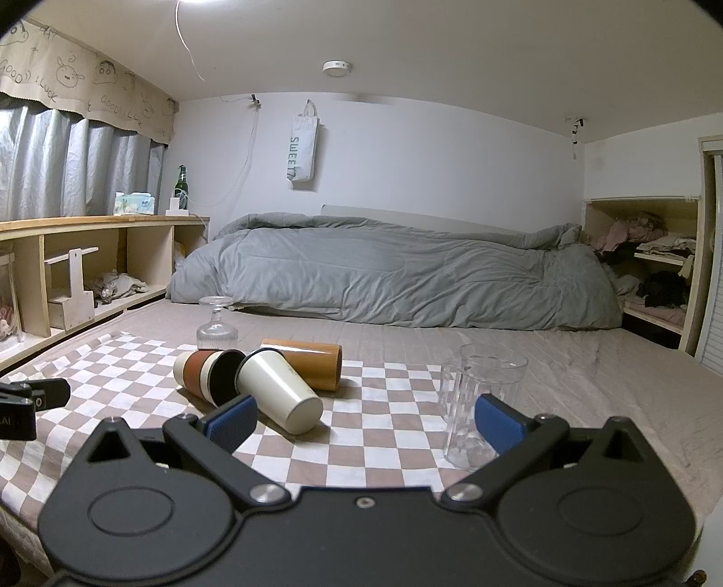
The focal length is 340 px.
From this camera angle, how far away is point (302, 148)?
52.05 inches

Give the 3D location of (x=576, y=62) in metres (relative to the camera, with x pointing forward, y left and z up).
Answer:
(0.727, -0.696, 0.848)

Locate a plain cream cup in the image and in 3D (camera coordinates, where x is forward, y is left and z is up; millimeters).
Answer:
(280, 393), at (376, 104, -92)

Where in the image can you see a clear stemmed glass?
[216,328]

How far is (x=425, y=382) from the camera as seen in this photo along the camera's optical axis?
55.1cm

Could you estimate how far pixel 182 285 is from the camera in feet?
3.545

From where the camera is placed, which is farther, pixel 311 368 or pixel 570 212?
pixel 570 212

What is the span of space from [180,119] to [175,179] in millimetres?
332

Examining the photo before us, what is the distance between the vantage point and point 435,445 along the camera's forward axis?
0.383 metres

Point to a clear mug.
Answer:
(462,421)

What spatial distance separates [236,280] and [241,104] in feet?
3.113

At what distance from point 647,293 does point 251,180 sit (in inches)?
77.66

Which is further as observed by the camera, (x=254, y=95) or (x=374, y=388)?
(x=254, y=95)

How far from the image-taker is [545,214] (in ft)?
4.978

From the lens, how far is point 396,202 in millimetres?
1494

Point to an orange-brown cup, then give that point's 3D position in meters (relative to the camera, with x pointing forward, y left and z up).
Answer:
(307, 364), at (0.464, 0.087, -0.070)

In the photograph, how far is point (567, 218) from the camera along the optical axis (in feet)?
4.996

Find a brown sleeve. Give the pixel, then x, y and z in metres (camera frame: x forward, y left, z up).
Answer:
(196,373), at (0.392, 0.226, -0.077)

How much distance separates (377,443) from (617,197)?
164.1 cm

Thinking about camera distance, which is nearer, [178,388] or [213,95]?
[178,388]

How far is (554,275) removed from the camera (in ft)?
4.367

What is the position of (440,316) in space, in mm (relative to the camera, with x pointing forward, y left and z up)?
(1188, -251, -7)

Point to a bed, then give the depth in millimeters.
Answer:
[588, 375], 777 millimeters
